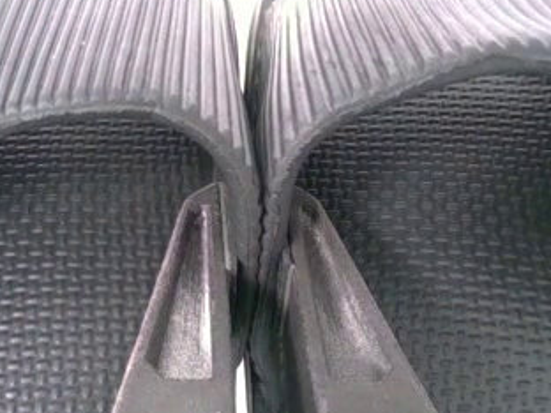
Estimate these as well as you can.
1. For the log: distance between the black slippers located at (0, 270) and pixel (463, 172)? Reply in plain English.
Approximately 11.1 centimeters.
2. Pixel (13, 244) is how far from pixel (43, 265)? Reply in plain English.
Approximately 1.0 centimeters.
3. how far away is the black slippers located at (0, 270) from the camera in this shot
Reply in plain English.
Around 12.5 centimeters.
